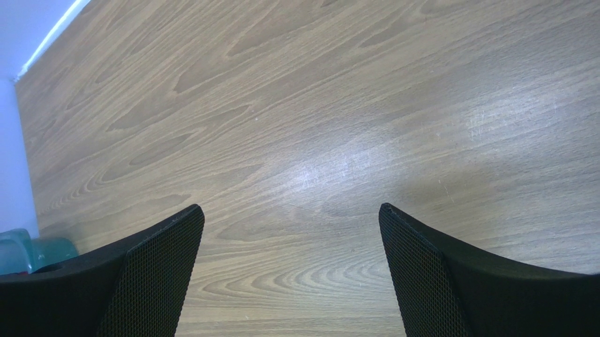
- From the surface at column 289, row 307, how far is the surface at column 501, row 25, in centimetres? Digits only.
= 33.6
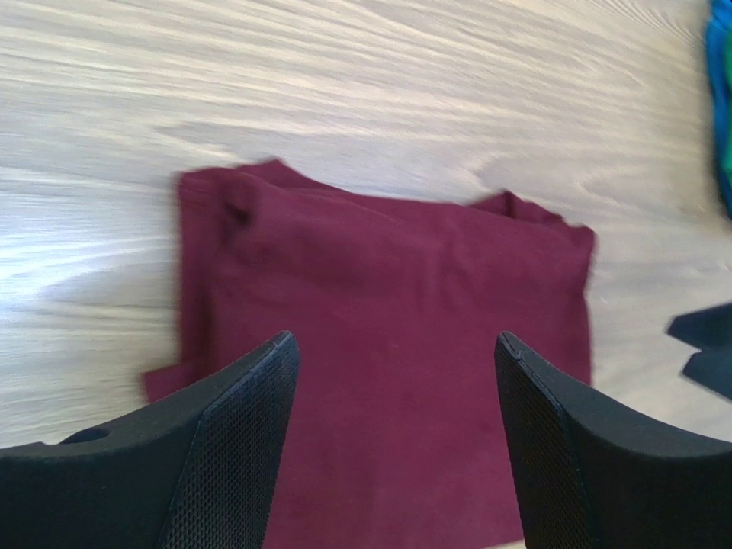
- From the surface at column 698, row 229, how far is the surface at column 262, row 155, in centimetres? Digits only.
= 41.9
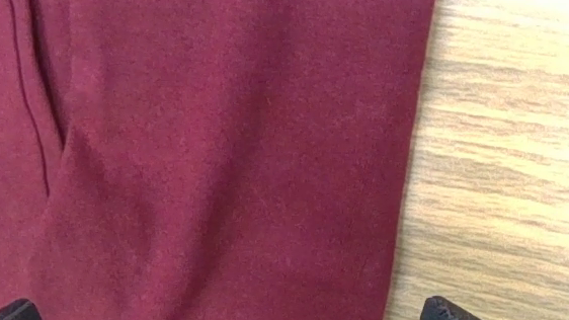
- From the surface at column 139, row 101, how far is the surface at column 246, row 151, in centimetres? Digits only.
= 4.0
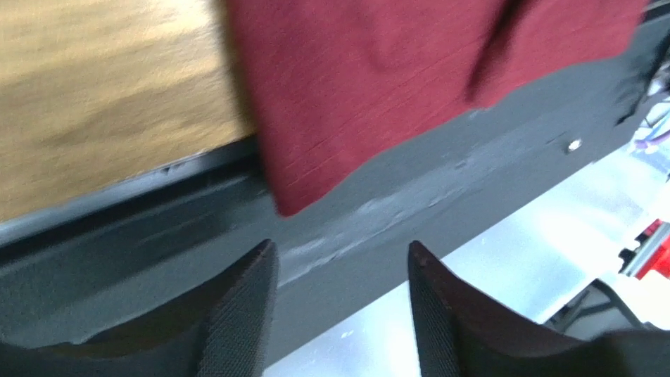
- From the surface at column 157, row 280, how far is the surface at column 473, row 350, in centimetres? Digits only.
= 11.7
